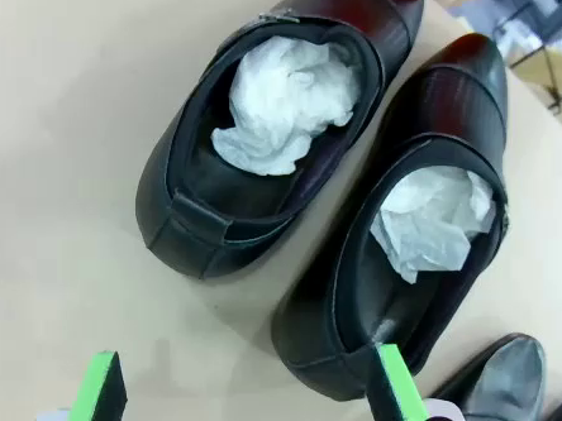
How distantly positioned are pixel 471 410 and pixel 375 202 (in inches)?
6.05

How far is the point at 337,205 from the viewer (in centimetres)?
28.5

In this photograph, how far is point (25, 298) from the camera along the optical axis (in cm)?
22.8

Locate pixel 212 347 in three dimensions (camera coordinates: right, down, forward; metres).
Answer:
(-0.038, 0.077, 0.250)

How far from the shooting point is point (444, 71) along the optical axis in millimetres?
275

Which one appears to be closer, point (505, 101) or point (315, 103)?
point (315, 103)

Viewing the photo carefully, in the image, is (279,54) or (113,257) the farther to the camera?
(113,257)

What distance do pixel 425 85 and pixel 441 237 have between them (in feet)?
0.325

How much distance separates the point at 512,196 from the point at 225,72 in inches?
9.29

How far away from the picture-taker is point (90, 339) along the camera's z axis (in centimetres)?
23.4

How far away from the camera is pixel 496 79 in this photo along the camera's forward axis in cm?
29.1

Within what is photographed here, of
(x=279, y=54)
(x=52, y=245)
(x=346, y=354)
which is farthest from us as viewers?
(x=52, y=245)

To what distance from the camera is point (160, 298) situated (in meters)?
0.248

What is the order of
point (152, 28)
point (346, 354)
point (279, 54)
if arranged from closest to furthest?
point (346, 354) → point (279, 54) → point (152, 28)

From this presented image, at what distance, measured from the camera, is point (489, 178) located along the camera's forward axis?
201mm

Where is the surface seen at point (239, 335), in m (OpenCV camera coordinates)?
(-0.023, 0.072, 0.255)

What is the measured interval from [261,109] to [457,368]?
0.699 feet

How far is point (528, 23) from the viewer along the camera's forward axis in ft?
4.936

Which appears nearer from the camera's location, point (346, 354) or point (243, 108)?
point (346, 354)

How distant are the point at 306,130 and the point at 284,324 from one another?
98mm

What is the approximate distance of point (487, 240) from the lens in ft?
0.695

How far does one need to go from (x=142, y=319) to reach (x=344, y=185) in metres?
0.148

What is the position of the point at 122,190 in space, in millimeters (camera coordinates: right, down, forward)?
(-91, -12, 254)
